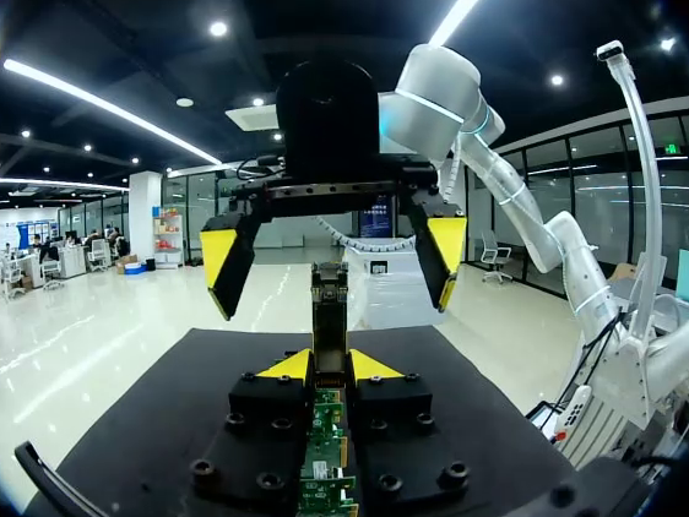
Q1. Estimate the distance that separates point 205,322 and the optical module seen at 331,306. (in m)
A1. 2.92

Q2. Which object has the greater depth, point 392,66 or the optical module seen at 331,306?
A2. point 392,66

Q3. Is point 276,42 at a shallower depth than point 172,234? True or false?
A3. true

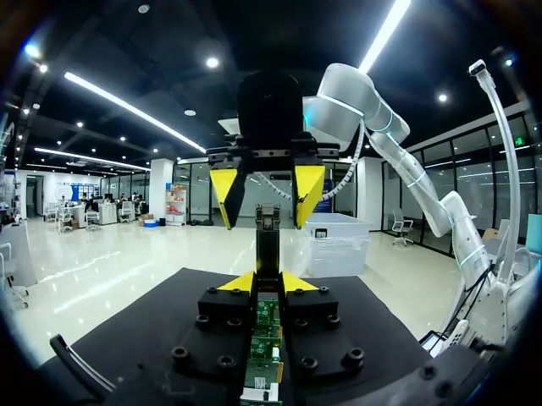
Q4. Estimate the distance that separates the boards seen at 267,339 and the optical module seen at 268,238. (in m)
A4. 0.12

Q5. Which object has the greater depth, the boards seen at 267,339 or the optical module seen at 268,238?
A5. boards

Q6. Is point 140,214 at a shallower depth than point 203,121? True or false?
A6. false

